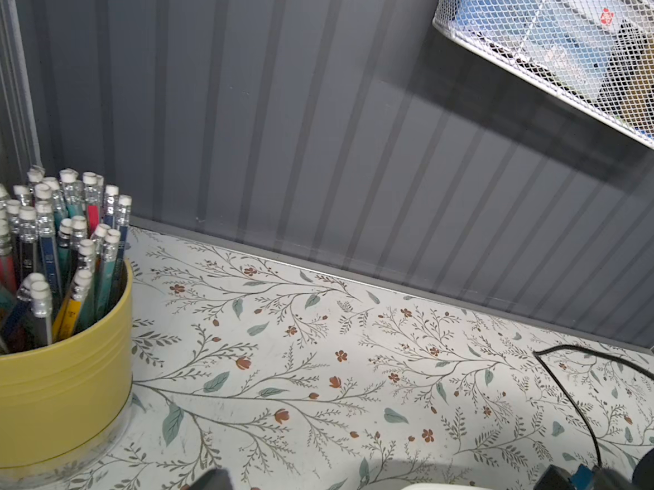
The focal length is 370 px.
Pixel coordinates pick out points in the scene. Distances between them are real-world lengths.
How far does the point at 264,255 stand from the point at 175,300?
143 mm

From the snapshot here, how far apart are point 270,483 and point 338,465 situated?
6.8 centimetres

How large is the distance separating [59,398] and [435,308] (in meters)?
0.486

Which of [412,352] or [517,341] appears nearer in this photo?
[412,352]

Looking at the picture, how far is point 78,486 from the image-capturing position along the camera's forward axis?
0.331 m

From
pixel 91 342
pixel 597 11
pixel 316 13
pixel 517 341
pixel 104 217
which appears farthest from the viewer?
pixel 517 341

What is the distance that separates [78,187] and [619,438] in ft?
2.314

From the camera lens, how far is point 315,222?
2.005 feet

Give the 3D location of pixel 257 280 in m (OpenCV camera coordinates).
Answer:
(-0.090, 0.048, 0.554)

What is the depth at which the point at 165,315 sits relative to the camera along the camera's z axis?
0.476m

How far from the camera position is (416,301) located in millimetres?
611

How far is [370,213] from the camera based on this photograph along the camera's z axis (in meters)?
0.596

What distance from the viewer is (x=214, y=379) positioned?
1.394ft

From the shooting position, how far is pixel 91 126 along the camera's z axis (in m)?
0.557

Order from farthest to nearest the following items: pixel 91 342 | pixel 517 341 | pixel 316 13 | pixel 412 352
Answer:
1. pixel 517 341
2. pixel 412 352
3. pixel 316 13
4. pixel 91 342

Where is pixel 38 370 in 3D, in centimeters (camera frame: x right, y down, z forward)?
(-15.7, 6.8, 24.7)

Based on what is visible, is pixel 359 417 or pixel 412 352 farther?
pixel 412 352

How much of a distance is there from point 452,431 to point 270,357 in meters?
0.240

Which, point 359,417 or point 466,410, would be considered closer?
point 359,417

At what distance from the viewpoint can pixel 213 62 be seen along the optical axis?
50.0 cm

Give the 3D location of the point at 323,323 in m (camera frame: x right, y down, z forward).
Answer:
(-0.002, 0.102, 0.523)

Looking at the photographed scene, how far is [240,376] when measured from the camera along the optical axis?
43.5cm

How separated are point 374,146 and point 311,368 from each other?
293 mm
